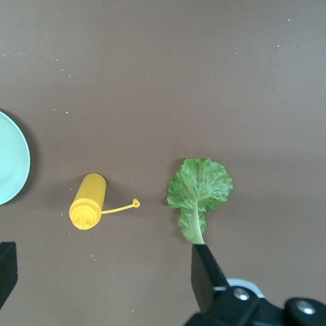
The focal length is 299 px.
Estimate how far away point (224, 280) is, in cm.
11.5
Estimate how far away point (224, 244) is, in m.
0.591
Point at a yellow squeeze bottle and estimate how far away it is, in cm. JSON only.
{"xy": [89, 201], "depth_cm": 43.5}
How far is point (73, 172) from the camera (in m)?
0.574
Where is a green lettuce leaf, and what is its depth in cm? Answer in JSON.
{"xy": [199, 187], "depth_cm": 55.8}
